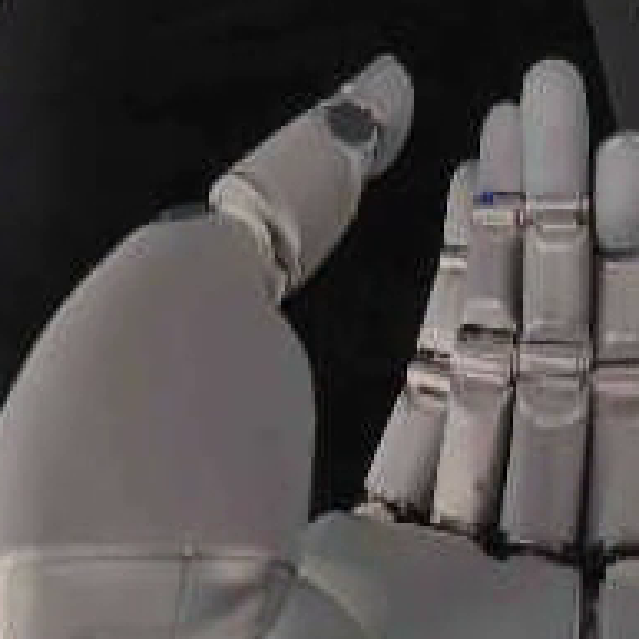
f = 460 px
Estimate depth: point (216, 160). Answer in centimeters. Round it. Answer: 78 centimeters
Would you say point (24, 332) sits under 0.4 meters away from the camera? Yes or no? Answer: No
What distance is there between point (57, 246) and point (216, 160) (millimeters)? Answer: 374 millimeters
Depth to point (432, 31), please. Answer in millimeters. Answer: 725 millimeters
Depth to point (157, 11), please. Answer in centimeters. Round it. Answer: 92 centimeters
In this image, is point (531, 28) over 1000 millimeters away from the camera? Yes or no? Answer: No
